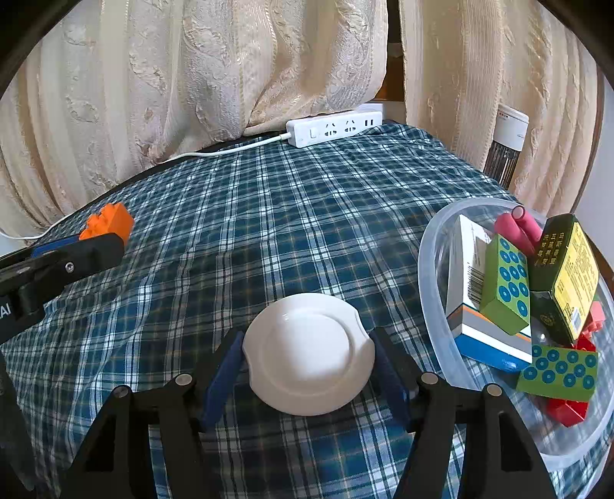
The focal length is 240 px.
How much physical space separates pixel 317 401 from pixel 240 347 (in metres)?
0.045

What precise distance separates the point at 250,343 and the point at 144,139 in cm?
48.2

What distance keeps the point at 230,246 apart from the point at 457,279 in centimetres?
17.7

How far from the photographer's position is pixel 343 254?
0.178 meters

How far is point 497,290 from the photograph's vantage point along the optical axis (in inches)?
3.57

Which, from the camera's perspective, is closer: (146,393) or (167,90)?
(146,393)

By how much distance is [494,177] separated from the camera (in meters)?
0.439

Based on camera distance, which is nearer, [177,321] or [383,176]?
[177,321]

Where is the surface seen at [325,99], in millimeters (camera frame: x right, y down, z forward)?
(26, -258, 290)

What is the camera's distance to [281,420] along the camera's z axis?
4.13 inches

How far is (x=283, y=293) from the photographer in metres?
0.160

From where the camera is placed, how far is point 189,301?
16.2 centimetres

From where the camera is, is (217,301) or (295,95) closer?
(217,301)

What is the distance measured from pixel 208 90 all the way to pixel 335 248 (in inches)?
13.26

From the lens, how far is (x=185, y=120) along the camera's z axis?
32.5 cm

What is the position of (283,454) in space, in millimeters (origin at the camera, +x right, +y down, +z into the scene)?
(-13, 92, 92)

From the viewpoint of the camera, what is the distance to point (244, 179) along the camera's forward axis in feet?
0.937
